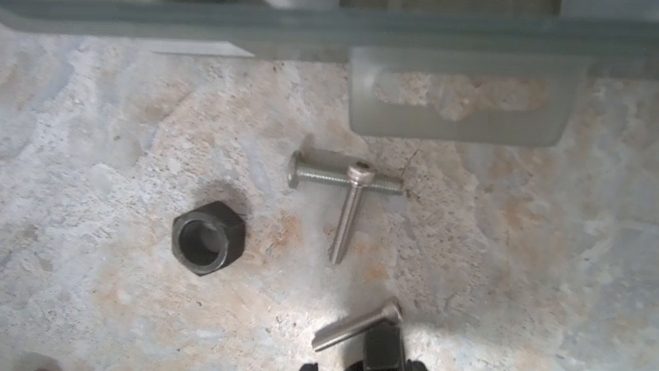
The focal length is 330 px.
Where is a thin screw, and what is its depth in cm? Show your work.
Location: (360, 172)
Edge pixels: (341, 261), (363, 161)
Apparent size = √((363 - 341)² + (261 - 161)²) = 102 px
Actual size ≈ 3.3 cm
Distance from the camera = focal length × actual size / apparent size = 330 × 3.3 / 102 = 10.7 cm
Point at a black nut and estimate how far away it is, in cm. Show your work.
Location: (207, 229)
Edge pixels: (196, 209), (221, 267)
Apparent size = √((221 - 196)² + (267 - 209)²) = 63 px
Actual size ≈ 2.0 cm
Distance from the camera = focal length × actual size / apparent size = 330 × 2.0 / 63 = 10.5 cm
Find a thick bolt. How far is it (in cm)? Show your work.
Location: (340, 331)
Edge pixels: (313, 339), (400, 308)
Apparent size = √((400 - 313)² + (339 - 308)²) = 92 px
Actual size ≈ 3.5 cm
Distance from the camera = focal length × actual size / apparent size = 330 × 3.5 / 92 = 12.6 cm
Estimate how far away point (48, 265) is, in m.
0.134
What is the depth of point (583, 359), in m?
0.113
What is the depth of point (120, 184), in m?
0.124
